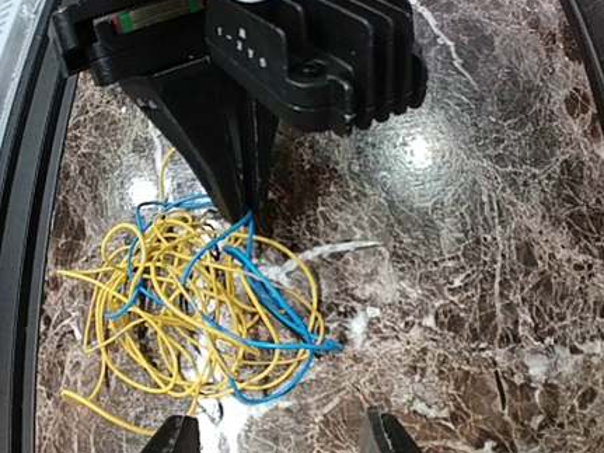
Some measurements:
Which of these is closer to the viewer: point x=65, y=170 or point x=66, y=427?
point x=66, y=427
Straight-line distance, point x=65, y=170 to point x=66, y=427, in cm?
14.8
Is it the case that point x=316, y=442 is closer to the camera than point x=208, y=279? Answer yes or no.
yes
How far away from the viewer does point x=565, y=140 sit, in cm?
21.1
Point x=251, y=167 is how far from the camera, in cm?
18.5
Find the distance between point x=366, y=379 and point x=316, y=442. I need it in cm.
3.4
Point x=366, y=379 is how far from the camera, in cm?
19.6
